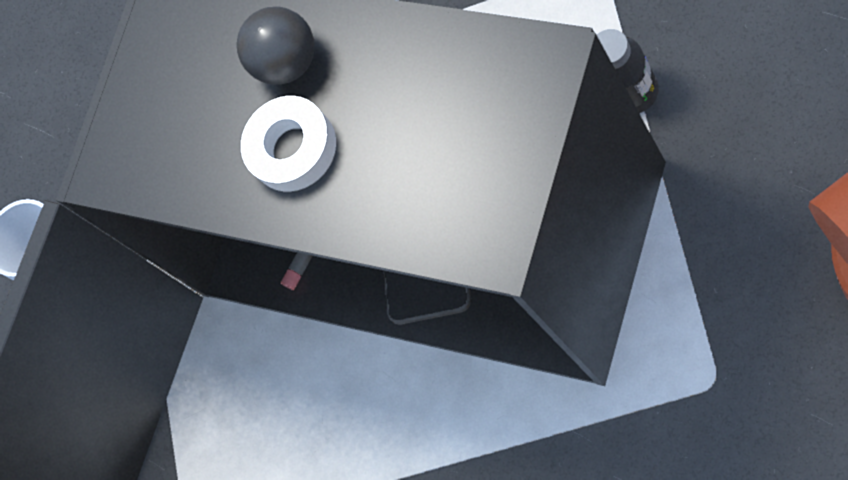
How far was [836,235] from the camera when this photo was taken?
4.033 ft

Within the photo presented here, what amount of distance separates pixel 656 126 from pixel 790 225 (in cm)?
14.5

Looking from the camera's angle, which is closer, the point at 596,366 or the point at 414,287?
the point at 596,366

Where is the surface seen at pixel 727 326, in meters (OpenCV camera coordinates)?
(0.242, 0.069, 1.359)

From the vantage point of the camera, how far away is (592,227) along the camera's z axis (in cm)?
126.5

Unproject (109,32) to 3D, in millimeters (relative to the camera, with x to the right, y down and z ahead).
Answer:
(-305, -201, 1650)

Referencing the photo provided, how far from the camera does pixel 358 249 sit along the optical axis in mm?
1196

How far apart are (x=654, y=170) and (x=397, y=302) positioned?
24.3 centimetres

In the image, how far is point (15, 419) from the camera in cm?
129.9

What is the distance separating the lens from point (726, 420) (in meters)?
1.335

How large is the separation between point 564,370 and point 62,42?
2.046 feet

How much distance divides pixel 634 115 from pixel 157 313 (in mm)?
444

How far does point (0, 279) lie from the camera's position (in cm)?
160.0

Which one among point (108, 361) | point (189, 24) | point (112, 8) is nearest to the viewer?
point (189, 24)

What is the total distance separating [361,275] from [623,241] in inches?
9.69

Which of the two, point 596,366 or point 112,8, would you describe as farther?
point 112,8

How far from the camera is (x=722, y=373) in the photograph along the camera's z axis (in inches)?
53.06

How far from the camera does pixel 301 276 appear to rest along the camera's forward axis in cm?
148.6

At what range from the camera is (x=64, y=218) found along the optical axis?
1302 mm

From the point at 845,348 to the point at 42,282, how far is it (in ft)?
2.036

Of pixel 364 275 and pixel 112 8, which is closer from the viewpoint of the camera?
pixel 364 275

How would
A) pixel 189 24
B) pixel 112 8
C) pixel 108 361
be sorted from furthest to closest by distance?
pixel 112 8 → pixel 108 361 → pixel 189 24

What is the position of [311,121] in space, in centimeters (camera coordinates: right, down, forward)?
(-8.1, -8.5, 122.0)
